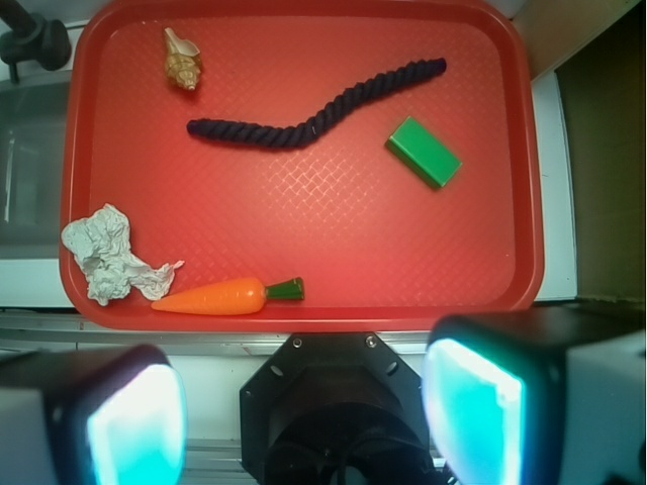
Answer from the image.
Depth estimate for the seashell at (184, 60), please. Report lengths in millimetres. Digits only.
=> 259
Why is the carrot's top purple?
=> The carrot's top is actually green, not purple.
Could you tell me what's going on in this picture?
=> A tray with a textured surface is seen from above, holding a few scattered objects: a shell, a dark rope, a block, a carrot and a crumpled piece of white material. The two blurry fingers of a gripper, glowing with bright bluish light, show at the bottom of the view.
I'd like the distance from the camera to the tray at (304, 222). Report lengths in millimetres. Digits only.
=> 284
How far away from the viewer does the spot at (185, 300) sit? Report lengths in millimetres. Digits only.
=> 267
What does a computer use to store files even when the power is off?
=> A hard drive or solid-state drive
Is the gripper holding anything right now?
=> No, its fingers are apart and there is nothing between them but the view of what's below.
